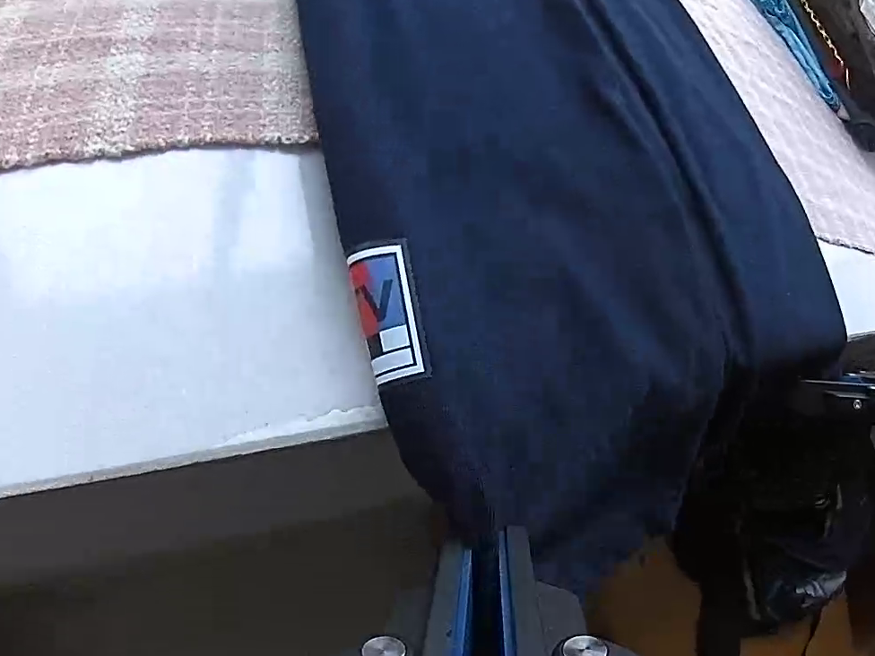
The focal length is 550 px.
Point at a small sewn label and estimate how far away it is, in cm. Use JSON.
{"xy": [388, 314], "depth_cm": 12.3}
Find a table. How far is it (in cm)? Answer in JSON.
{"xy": [52, 345], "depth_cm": 8.9}
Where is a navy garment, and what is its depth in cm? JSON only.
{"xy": [545, 148], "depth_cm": 16.1}
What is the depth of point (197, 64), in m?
0.126
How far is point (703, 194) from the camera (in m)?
0.186
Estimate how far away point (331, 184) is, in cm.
13.2
